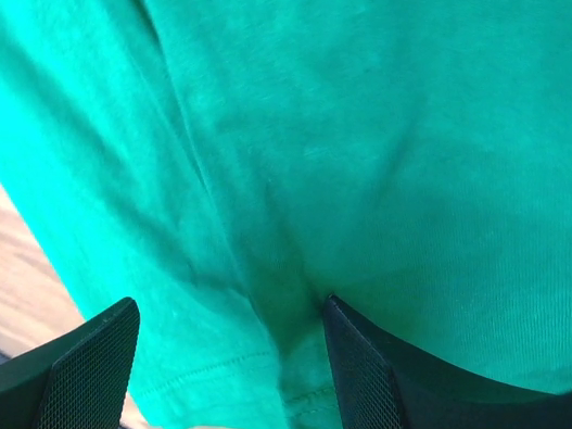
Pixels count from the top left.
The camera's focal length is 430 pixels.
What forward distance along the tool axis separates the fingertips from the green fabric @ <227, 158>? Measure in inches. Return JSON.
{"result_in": 1.3}

